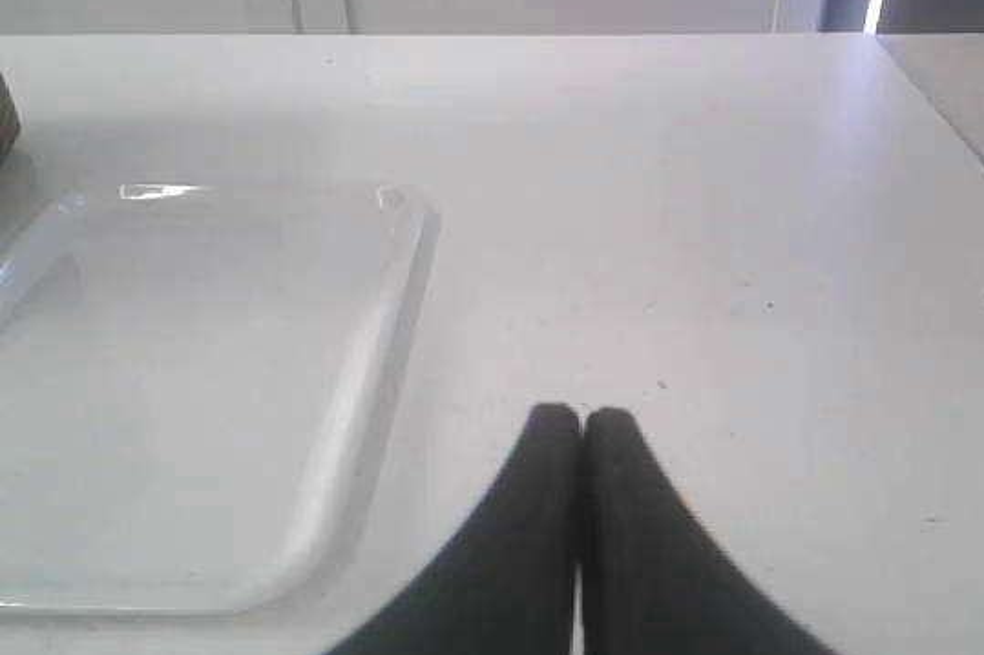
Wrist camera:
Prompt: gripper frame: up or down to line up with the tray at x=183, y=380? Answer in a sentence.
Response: To aim directly at the tray at x=183, y=380, the end effector must shift, in its own frame, down.

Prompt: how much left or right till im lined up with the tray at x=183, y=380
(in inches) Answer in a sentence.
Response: For the fingers to line up with the tray at x=183, y=380, the hand should shift 6.4 inches left.

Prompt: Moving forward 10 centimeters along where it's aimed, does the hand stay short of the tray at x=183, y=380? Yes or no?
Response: Yes.

